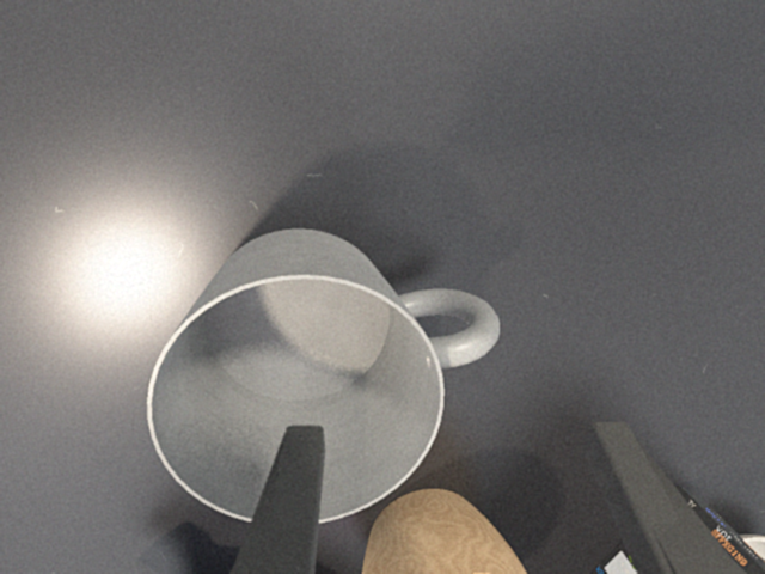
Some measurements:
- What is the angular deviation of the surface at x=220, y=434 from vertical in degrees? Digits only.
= 4
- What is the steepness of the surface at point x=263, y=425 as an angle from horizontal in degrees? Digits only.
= 86
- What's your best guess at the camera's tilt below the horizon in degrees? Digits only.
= 67
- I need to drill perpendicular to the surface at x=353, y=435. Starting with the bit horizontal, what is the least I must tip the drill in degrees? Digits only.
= 4
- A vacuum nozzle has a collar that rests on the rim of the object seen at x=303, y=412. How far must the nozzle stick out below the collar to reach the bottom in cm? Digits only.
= 6.3
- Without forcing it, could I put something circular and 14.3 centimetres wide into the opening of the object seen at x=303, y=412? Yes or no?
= no
